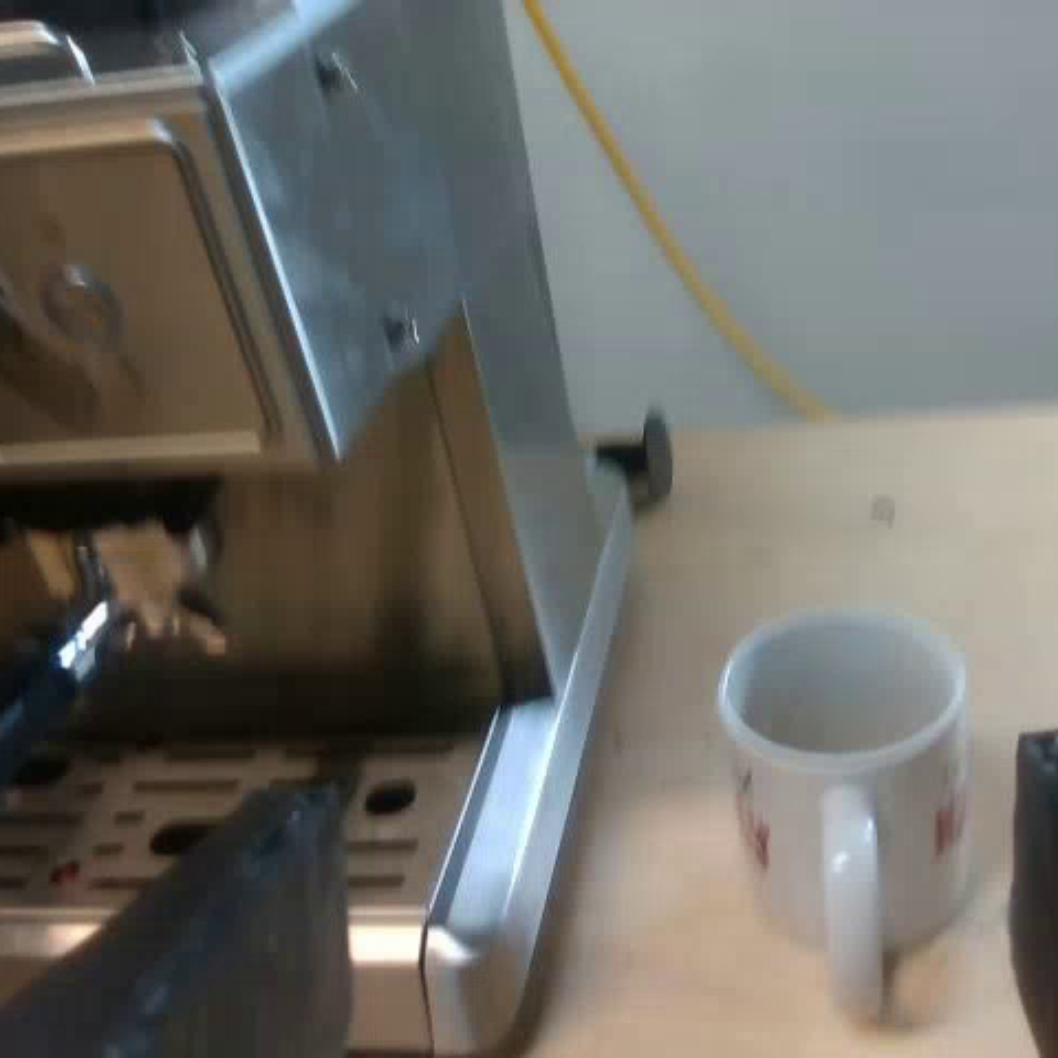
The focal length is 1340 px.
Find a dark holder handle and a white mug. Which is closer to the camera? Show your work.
Dark holder handle: pixel (3, 750), depth ≈ 38.0 cm
White mug: pixel (840, 728), depth ≈ 50.2 cm
Comparison: 38.0 < 50.2
Closer: dark holder handle
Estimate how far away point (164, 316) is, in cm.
32.5
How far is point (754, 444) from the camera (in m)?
0.78
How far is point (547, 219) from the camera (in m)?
1.23
